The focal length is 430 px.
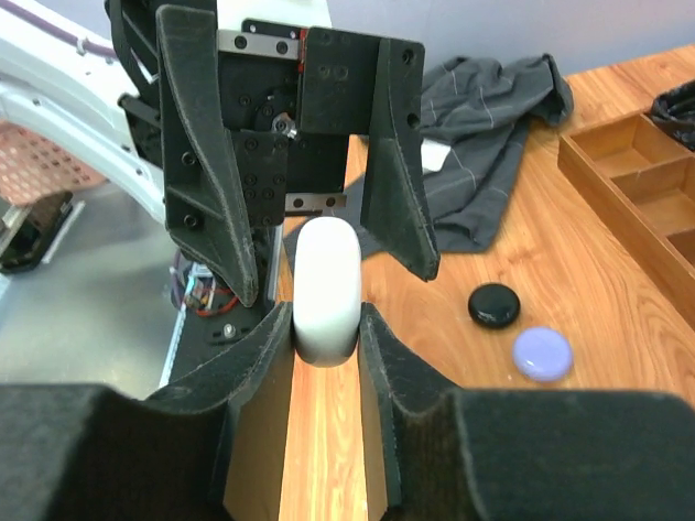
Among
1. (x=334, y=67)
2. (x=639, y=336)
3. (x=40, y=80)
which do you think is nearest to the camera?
(x=334, y=67)

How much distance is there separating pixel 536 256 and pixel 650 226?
4.11 inches

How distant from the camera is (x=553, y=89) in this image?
520 millimetres

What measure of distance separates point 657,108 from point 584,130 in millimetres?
71

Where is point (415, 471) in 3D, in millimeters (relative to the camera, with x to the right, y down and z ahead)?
(8, 26, 53)

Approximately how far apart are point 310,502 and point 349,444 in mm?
57

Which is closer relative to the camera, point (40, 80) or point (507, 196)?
point (40, 80)

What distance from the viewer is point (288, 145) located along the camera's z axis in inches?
8.54

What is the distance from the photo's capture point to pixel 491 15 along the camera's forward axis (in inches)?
23.79

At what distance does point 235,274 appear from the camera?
0.165 m

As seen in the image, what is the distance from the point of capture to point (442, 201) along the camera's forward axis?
50.4cm

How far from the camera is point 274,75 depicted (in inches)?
8.33

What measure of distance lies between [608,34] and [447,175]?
0.359 metres

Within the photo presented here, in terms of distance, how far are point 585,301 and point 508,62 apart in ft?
1.384

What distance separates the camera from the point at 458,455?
1.38 inches

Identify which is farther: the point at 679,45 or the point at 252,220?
the point at 679,45

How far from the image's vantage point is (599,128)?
1.599ft

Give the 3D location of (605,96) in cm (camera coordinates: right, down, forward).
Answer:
(35.7, -22.8, 58.7)

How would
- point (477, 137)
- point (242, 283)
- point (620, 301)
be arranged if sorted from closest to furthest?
1. point (242, 283)
2. point (620, 301)
3. point (477, 137)

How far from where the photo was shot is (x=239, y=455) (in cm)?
6.8

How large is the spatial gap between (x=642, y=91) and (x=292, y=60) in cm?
57.8

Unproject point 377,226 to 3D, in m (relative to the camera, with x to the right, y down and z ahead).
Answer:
(0.016, -0.018, 0.229)

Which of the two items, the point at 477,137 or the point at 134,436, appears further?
the point at 477,137
